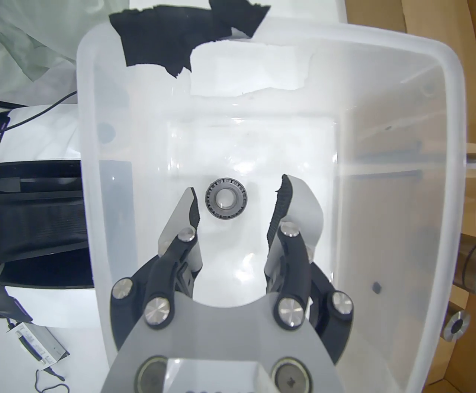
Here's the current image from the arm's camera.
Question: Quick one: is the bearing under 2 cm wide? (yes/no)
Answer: No

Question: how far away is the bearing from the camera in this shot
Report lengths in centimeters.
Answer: About 16.9 cm.

